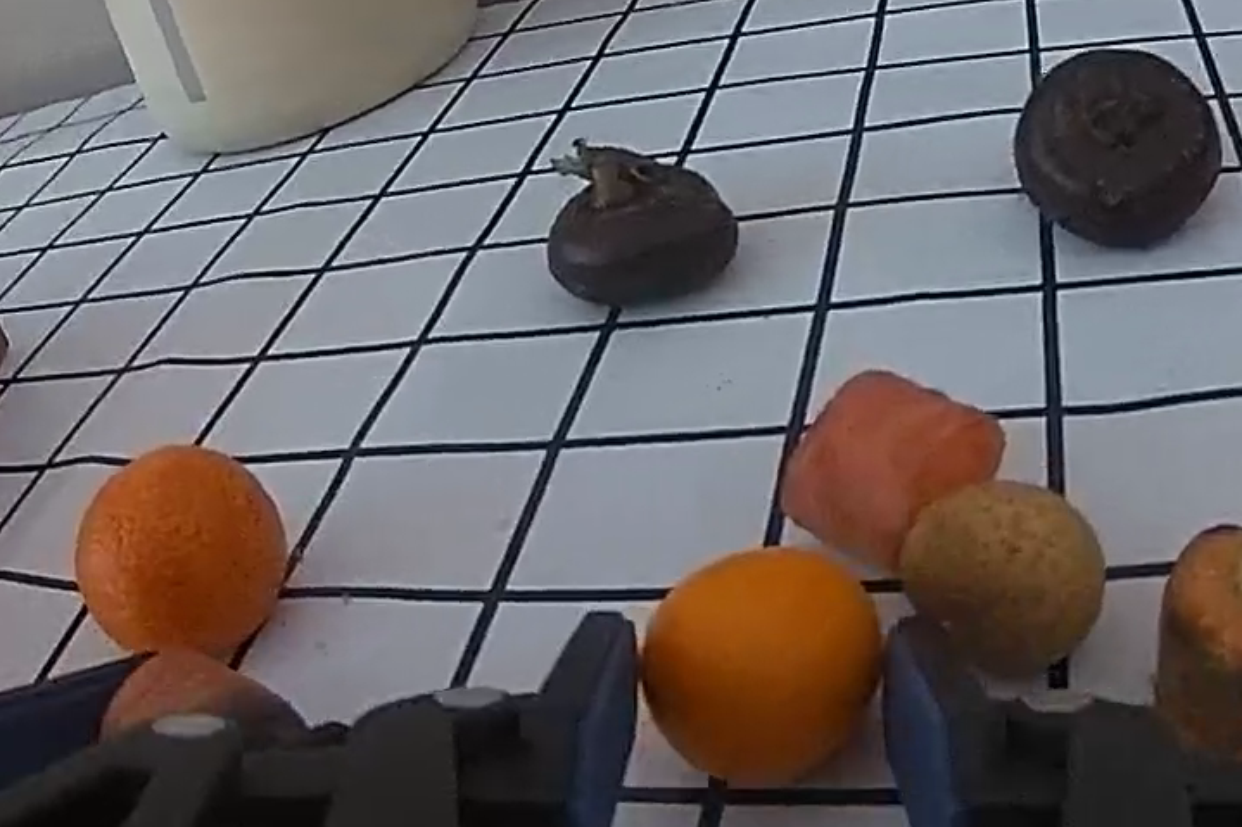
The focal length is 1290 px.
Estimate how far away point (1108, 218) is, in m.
0.255
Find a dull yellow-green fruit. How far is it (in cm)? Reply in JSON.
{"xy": [1001, 574], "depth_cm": 16.7}
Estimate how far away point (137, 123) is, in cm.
49.0
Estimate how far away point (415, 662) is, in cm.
20.7
